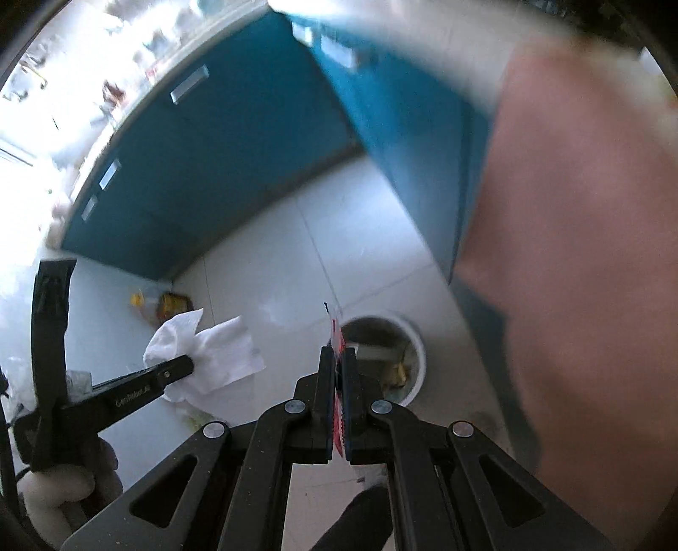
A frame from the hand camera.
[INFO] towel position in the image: (204, 356)
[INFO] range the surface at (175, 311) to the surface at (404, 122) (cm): 121.2
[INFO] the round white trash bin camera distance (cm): 53.4
